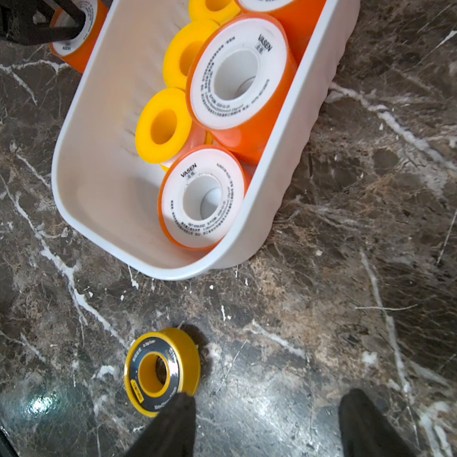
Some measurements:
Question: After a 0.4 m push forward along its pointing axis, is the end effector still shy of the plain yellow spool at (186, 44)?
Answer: no

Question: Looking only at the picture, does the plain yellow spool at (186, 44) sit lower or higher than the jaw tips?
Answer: higher

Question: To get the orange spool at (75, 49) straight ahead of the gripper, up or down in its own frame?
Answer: up

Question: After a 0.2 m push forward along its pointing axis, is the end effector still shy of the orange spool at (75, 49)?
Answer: yes

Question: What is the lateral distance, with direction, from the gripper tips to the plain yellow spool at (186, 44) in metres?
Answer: 0.066 m to the left

